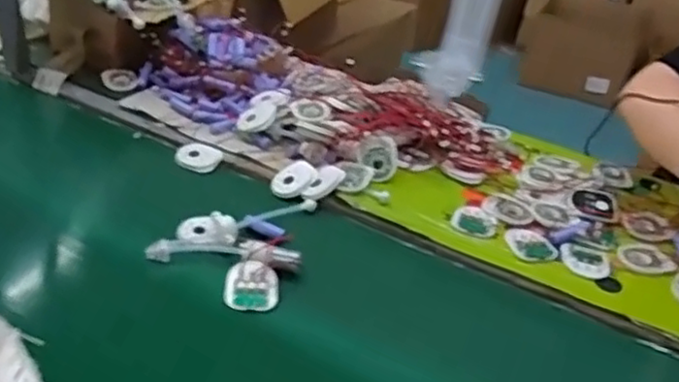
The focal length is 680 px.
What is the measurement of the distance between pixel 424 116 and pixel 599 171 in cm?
25.4

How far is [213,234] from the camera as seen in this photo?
0.758m

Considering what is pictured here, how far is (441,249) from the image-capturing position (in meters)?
0.799

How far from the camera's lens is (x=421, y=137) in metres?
0.955

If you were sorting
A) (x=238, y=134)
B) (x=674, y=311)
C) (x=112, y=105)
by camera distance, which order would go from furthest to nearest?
(x=112, y=105)
(x=238, y=134)
(x=674, y=311)

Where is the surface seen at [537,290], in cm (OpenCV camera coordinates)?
(21.7, 11.0, 76.8)

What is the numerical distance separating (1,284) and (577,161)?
106.7 centimetres

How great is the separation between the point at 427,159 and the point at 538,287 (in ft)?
0.854

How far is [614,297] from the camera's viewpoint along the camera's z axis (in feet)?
2.448

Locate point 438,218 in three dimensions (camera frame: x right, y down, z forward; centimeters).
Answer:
(11.9, 3.4, 83.7)

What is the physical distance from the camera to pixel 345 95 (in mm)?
1015

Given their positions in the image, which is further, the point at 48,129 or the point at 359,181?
the point at 48,129

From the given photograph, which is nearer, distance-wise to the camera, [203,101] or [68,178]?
[203,101]

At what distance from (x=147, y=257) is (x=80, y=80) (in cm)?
48.7

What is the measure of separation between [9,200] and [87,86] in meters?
0.394

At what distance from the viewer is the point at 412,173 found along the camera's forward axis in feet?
3.069

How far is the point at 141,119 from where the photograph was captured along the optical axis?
1008 mm

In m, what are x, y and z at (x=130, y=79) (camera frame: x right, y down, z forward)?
(-0.339, -0.180, 1.090)

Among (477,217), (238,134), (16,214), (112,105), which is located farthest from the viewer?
(16,214)

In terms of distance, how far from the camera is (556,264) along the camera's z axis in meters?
0.780

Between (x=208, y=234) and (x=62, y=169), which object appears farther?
(x=62, y=169)

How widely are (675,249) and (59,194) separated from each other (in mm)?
1135

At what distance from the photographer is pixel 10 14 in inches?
41.80
